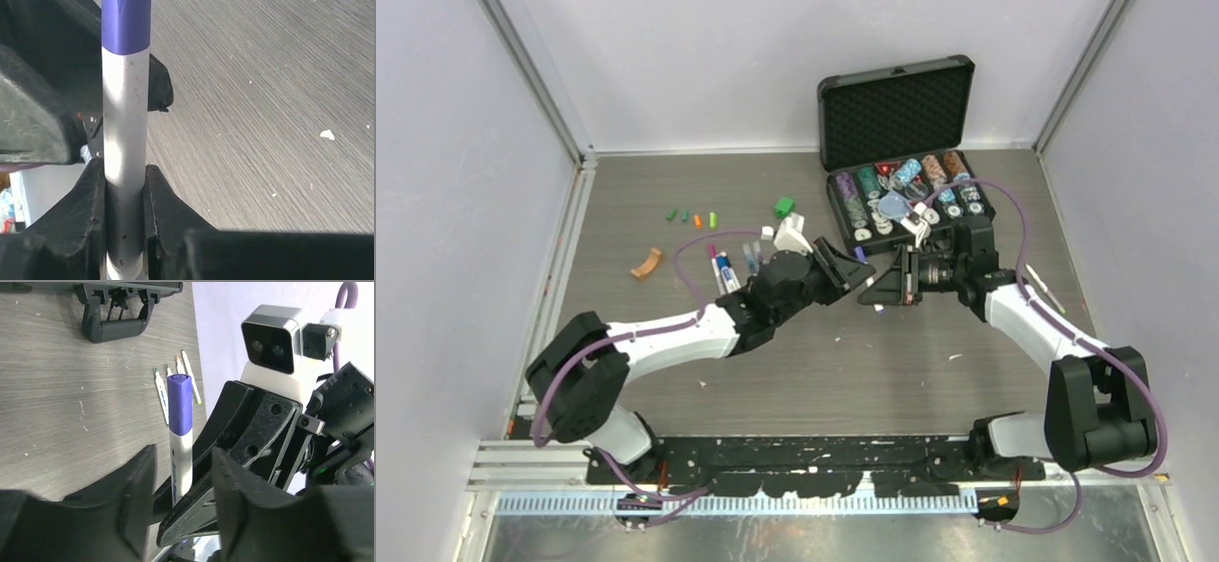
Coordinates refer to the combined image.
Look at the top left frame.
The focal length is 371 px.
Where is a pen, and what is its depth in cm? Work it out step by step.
Position in the image: (123, 114)
Endpoints: (102, 105), (147, 105)
Size in pixels = 147 - 102 = 45 px
True size: about 1.2 cm
Distance from the camera = focal length * true size / size in pixels = 371 * 1.2 / 45 = 9.9 cm
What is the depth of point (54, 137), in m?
0.09
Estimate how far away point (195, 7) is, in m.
0.38
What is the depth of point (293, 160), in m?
0.27
